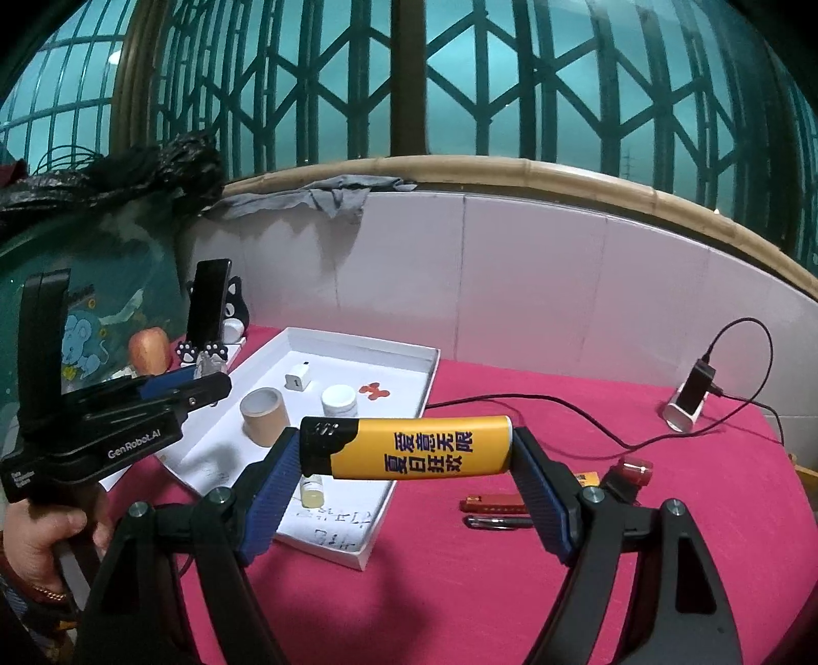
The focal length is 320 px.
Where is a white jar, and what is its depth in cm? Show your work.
Position in the image: (339, 399)
Endpoints: (321, 400), (356, 401)
Size in the image = sqrt((356 - 321)^2 + (401 - 400)^2) = 35 px
Real size ≈ 3.6 cm
Distance = focal length * real size / size in the image = 320 * 3.6 / 35 = 32.9 cm
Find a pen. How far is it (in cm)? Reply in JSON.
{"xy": [491, 522], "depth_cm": 24.4}
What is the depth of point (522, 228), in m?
0.376
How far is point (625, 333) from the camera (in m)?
0.392
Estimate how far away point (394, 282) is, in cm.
46.2
